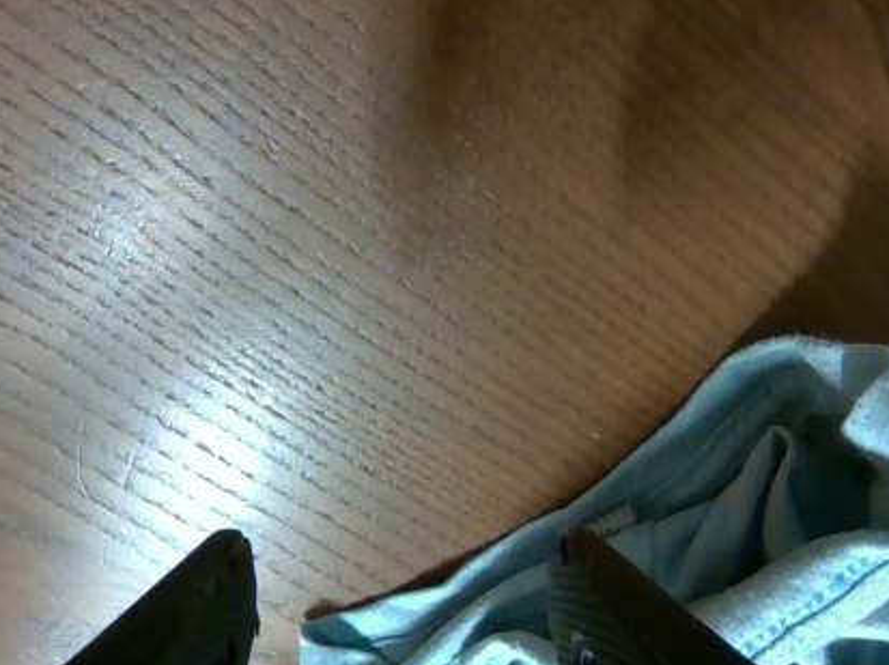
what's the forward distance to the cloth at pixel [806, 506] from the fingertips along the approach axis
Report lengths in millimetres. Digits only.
48
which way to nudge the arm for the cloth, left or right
right
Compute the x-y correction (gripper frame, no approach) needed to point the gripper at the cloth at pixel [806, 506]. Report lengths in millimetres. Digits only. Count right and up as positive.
89, -32
